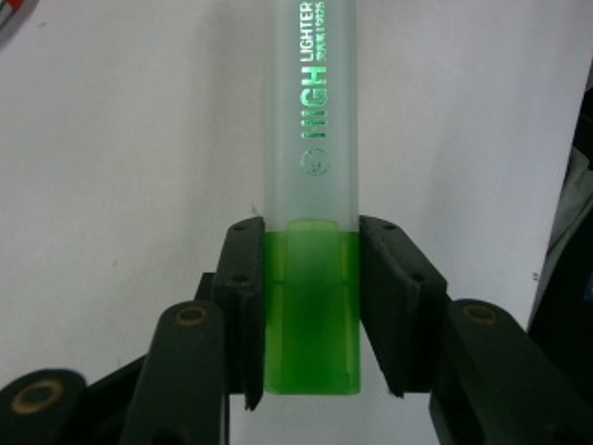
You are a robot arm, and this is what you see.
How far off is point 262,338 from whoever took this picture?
Point 262,338 is at a depth of 74 mm.

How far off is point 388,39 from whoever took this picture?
Point 388,39 is at a depth of 157 mm.

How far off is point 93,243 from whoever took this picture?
Point 93,243 is at a depth of 125 mm.

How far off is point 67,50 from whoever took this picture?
Point 67,50 is at a depth of 130 mm.

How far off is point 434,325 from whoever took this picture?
Point 434,325 is at a depth of 73 mm.

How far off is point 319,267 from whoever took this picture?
Point 319,267 is at a depth of 84 mm.

